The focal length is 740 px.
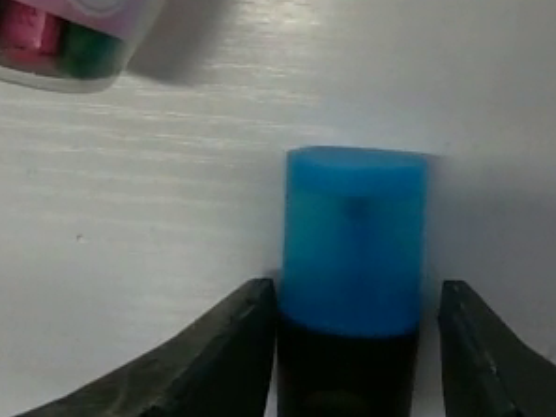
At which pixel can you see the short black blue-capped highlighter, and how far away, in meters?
(354, 240), 0.129 meters

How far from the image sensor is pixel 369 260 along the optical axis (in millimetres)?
130

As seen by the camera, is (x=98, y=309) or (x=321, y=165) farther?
(x=98, y=309)

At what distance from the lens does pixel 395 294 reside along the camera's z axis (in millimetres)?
133

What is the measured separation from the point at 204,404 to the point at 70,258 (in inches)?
2.67

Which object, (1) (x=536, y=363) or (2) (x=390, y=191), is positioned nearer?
(1) (x=536, y=363)

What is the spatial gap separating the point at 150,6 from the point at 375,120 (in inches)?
1.83

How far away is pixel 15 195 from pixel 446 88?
88 millimetres

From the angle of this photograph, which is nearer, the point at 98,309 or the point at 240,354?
the point at 240,354

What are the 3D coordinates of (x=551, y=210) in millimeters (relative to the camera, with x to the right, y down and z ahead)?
(53, 0, 137)

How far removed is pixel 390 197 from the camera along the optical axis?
128mm

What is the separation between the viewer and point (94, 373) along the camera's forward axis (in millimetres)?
162

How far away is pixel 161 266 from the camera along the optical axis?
153mm

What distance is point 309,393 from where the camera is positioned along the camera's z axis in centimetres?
13.9

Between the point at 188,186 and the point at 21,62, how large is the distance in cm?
4.7

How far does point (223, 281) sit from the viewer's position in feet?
0.497

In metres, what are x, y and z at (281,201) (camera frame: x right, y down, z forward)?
(0.001, -0.001, 0.145)

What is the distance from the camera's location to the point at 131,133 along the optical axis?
147 mm
